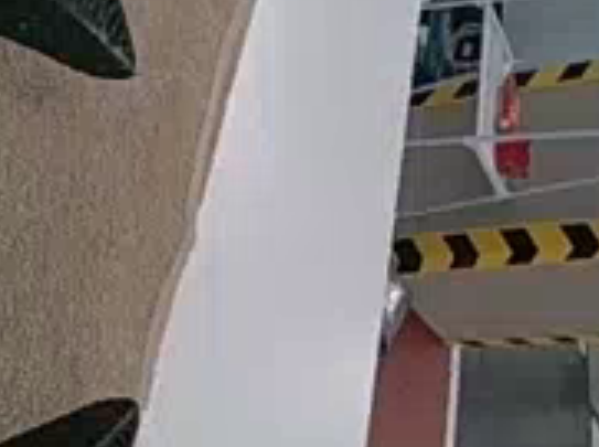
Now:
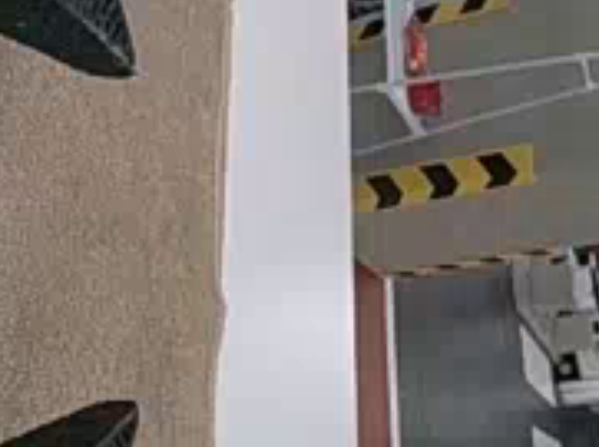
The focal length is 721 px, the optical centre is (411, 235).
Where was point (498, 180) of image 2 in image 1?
[580, 252]
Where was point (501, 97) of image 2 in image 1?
[592, 166]
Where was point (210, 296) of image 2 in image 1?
[177, 214]
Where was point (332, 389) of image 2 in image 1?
[340, 391]
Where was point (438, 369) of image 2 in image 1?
out of view
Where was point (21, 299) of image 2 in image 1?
out of view
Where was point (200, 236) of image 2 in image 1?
[177, 140]
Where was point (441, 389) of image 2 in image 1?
out of view
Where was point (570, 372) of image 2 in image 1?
out of view
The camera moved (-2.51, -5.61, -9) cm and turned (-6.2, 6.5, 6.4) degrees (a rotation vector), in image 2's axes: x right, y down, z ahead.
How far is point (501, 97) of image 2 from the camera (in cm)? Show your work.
In image 1: (592, 166)
Lens distortion: small
Corrected for the turn = (592, 166) rotated by (6.2, -6.5, -6.4) degrees = (497, 73)
Parallax in y = 73 - 97 = -24 px
Pixels from centre = 73 - 235 = -162 px
Depth = (focal length * move down - pixels from centre * move ahead) / parallax = (721 * (-5.61) - (-162) * (-9)) / (-24) = (-4044.81 - 1458) / (-24) = -5502.81 / (-24) = 229.3 cm
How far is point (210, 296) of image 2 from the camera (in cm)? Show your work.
In image 1: (177, 214)
Lens distortion: small
Corrected for the turn = (177, 214) rotated by (6.2, -6.5, -6.4) degrees = (75, 165)
Parallax in x = 75 - 210 = -135 px
Pixels from centre = 75 - 411 = -336 px
Depth = (focal length * move right - pixels from centre * move ahead) / parallax = (721 * (-2.51) - (-336) * (-9)) / (-135) = (-1809.71 - 3024) / (-135) = -4833.71 / (-135) = 35.8 cm
